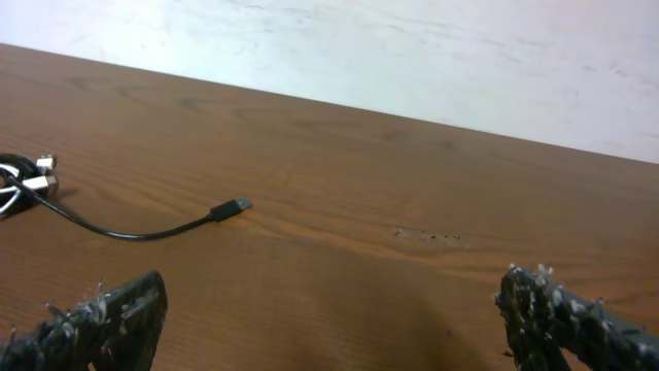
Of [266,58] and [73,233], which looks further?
[266,58]

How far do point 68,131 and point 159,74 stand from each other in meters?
0.23

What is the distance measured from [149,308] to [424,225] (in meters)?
0.30

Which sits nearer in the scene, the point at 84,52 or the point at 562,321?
the point at 562,321

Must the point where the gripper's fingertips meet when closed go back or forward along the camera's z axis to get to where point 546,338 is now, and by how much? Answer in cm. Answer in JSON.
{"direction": "back", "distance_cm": 1.7}

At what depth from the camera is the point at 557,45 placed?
0.48 meters

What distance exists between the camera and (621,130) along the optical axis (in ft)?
1.74

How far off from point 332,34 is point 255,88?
16.5cm

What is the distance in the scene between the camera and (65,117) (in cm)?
44.0

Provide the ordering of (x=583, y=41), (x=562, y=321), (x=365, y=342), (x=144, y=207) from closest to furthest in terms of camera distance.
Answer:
1. (x=562, y=321)
2. (x=365, y=342)
3. (x=144, y=207)
4. (x=583, y=41)

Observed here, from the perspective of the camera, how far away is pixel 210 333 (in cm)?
23.4

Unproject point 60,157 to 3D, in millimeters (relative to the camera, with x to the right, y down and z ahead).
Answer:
(-300, -30, 372)

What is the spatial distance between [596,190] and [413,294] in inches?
13.80

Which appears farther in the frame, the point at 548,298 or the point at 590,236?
the point at 590,236

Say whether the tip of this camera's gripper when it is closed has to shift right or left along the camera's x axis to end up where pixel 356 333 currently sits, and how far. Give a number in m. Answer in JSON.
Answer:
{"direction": "right", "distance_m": 0.023}

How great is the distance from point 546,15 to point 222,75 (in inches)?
20.14

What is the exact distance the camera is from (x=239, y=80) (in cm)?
59.3

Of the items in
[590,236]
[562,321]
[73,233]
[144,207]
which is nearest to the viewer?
[562,321]

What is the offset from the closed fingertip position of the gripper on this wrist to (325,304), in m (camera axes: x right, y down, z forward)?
(0.000, 0.060, 0.169)

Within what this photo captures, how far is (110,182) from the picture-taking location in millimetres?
349

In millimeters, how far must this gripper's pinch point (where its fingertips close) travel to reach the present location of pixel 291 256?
208

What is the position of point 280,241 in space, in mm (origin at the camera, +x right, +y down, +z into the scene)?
(-43, 53, 311)

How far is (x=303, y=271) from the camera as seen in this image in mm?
286

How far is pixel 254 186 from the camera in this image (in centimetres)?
37.2

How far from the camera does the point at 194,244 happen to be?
0.30 metres

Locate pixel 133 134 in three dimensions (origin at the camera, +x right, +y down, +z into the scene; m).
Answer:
(-0.248, -0.064, 0.427)

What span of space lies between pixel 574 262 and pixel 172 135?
0.48 m
